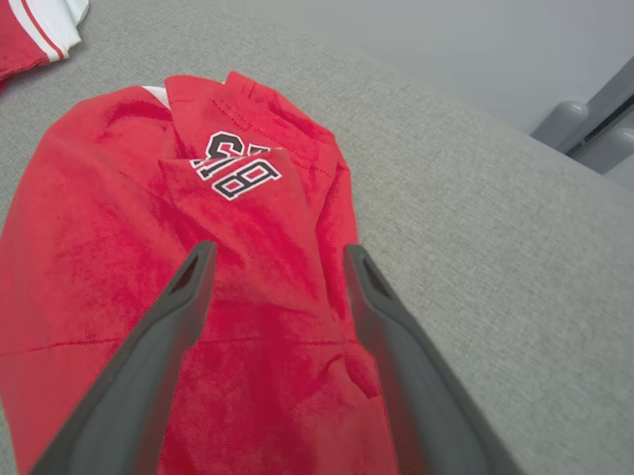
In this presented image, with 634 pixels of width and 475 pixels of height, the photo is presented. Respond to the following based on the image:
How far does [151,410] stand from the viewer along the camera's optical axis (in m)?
0.06

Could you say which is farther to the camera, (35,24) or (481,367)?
(35,24)

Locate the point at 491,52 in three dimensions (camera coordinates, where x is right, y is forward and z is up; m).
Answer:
(0.239, 0.461, 0.254)

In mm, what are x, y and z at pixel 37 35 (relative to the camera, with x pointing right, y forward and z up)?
(-228, 234, 166)

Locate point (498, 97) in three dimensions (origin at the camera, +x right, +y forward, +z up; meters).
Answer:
(0.266, 0.501, 0.208)

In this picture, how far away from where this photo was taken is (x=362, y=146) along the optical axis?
225 mm

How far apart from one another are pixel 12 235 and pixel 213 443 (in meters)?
0.13

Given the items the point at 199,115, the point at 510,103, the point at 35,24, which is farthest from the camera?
the point at 510,103

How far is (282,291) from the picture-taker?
129mm

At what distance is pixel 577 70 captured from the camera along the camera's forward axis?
0.42 metres

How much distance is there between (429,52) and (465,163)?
1.228 ft

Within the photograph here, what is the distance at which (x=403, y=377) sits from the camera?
70 millimetres

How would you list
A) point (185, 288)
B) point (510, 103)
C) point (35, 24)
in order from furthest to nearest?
point (510, 103)
point (35, 24)
point (185, 288)

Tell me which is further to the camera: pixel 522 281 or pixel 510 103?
pixel 510 103

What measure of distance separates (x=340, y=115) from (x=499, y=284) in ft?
0.49

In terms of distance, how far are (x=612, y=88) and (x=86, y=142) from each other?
555mm

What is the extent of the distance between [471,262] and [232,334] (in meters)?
0.14

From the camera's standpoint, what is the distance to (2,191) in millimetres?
187

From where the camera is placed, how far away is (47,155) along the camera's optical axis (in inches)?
5.80

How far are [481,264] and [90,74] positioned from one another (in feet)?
1.03

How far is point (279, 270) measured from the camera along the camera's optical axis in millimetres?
131

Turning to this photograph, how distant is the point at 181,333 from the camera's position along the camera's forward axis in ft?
0.25

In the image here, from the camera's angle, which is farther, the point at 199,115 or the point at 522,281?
the point at 522,281
